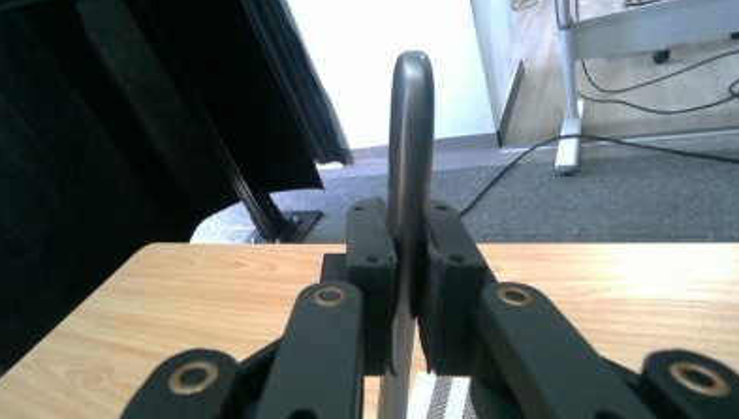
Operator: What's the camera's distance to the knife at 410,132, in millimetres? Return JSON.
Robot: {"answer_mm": 80}
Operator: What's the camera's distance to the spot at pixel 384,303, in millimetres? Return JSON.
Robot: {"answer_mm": 80}
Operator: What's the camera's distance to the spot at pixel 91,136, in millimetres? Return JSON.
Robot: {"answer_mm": 1220}
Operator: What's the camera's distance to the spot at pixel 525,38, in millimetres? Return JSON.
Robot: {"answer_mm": 2625}
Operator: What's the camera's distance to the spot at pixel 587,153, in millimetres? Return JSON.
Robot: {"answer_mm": 1454}
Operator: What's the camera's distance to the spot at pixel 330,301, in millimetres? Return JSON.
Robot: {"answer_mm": 70}
